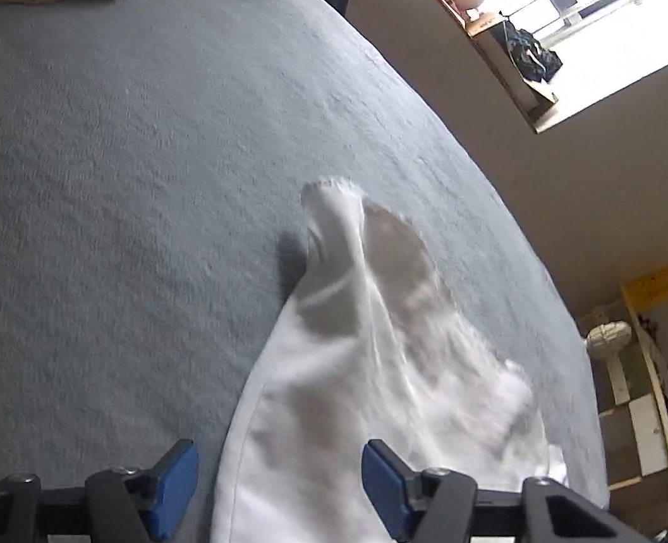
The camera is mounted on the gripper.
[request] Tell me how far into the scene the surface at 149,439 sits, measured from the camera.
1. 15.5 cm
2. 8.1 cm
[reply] 1
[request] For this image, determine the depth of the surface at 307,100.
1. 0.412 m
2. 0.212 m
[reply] 1
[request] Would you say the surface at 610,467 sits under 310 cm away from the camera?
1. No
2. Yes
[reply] 2
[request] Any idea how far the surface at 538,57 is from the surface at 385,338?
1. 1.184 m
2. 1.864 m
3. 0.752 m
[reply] 2
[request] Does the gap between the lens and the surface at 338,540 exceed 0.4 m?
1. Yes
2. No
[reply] 2
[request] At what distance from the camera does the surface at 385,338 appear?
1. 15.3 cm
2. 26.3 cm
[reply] 2
